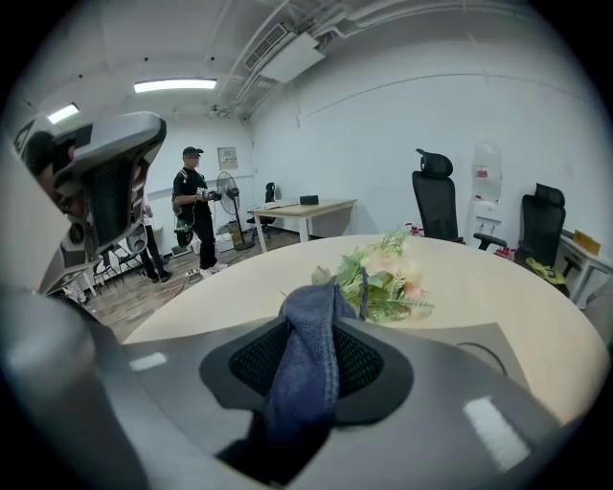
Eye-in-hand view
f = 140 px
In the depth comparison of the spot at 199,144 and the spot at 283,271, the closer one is the spot at 283,271.
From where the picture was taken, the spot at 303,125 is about 2.0 meters away.
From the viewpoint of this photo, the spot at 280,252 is 0.5 meters away.
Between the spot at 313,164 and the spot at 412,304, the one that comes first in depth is the spot at 412,304.
